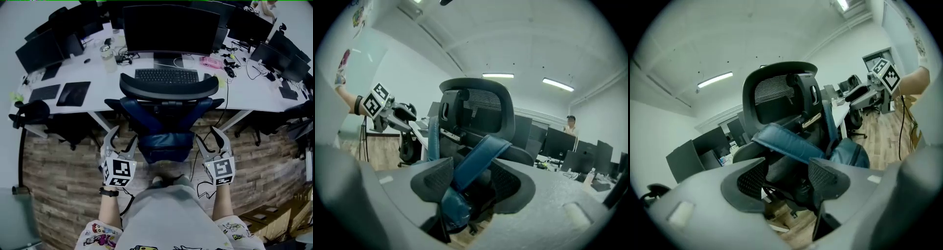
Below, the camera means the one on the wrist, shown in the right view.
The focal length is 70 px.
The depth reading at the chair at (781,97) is 203 millimeters.
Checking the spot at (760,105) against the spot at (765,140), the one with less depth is the spot at (765,140).
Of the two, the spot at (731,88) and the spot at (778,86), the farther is the spot at (731,88).
